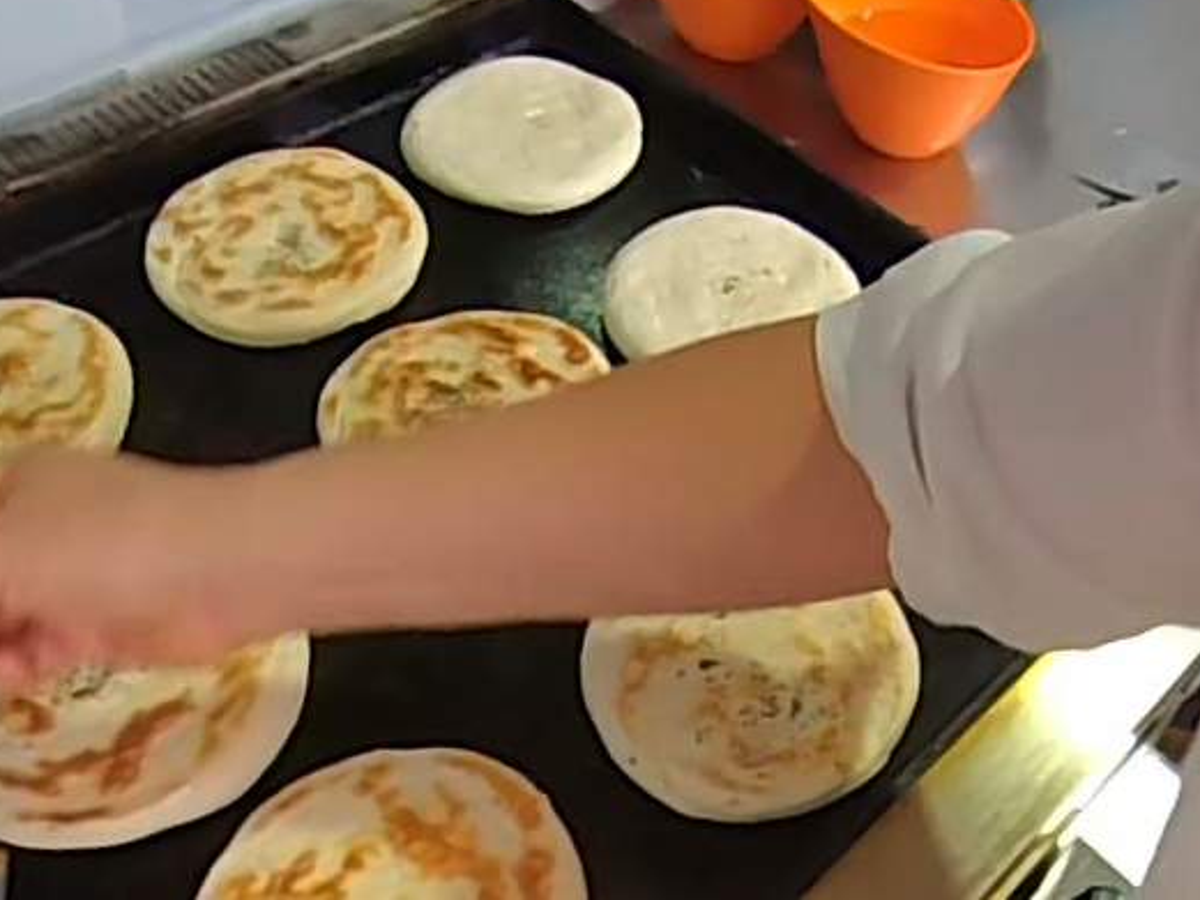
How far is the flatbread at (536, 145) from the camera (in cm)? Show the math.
Edges: (400, 136), (643, 136)
Real size ~ 13.4 cm
Size in the image = 643 - 400 = 243 px
Focal length ~ 1310 px
Depth = focal length * real size / size in the image = 1310 * 13.4 / 243 = 72.2 cm
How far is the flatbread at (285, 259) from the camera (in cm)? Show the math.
Edges: (144, 248), (428, 248)
Real size ~ 14.0 cm
Size in the image = 428 - 144 = 284 px
Depth = focal length * real size / size in the image = 1310 * 14.0 / 284 = 64.6 cm
